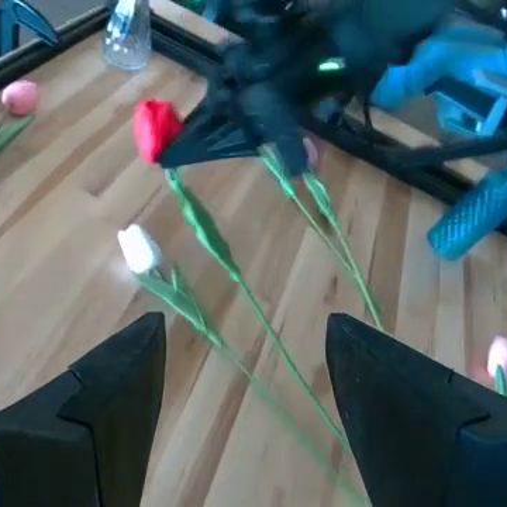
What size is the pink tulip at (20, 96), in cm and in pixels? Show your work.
Actual size ~ 4.0 cm
Edges: (20, 80), (20, 116)
Size in the image = 116 - 80 = 36 px
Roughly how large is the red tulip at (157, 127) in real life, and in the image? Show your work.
Actual size ~ 4.4 cm
Edges: (157, 100), (157, 161)
Size in the image = 161 - 100 = 61 px
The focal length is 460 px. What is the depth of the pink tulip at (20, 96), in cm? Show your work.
Distance from the camera = focal length * actual size / size in the image = 460 * 4.0 / 36 = 51.1 cm
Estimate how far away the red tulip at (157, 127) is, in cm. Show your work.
Distance from the camera = focal length * actual size / size in the image = 460 * 4.4 / 61 = 33.2 cm
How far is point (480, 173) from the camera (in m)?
0.757
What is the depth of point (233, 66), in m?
0.345
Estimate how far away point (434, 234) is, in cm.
62.7
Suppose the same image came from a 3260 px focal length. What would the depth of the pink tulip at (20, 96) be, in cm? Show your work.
Distance from the camera = focal length * actual size / size in the image = 3260 * 4.0 / 36 = 362.2 cm
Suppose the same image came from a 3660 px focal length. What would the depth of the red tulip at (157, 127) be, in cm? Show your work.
Distance from the camera = focal length * actual size / size in the image = 3660 * 4.4 / 61 = 264.0 cm
